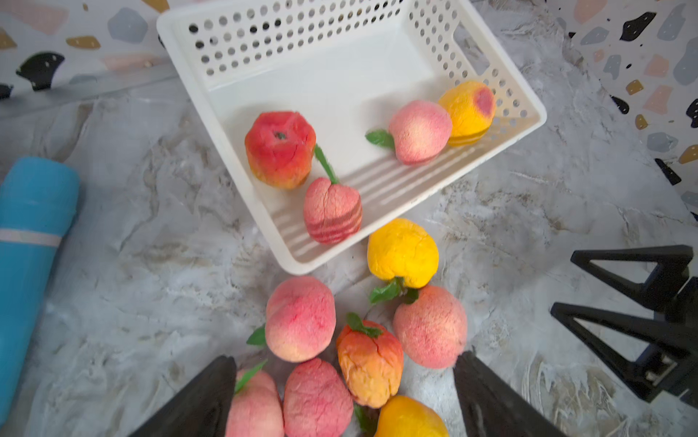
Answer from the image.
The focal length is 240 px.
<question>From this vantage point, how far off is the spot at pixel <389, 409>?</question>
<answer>Somewhere near 21.3 centimetres.</answer>
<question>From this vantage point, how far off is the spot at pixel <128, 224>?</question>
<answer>Somewhere near 24.8 centimetres.</answer>
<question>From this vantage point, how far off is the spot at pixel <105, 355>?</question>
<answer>Somewhere near 22.1 centimetres.</answer>
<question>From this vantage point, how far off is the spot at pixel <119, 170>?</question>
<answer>Somewhere near 25.8 centimetres.</answer>
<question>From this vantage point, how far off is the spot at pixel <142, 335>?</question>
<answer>Somewhere near 22.9 centimetres.</answer>
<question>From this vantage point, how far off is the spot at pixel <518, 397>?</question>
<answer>Somewhere near 7.0 centimetres.</answer>
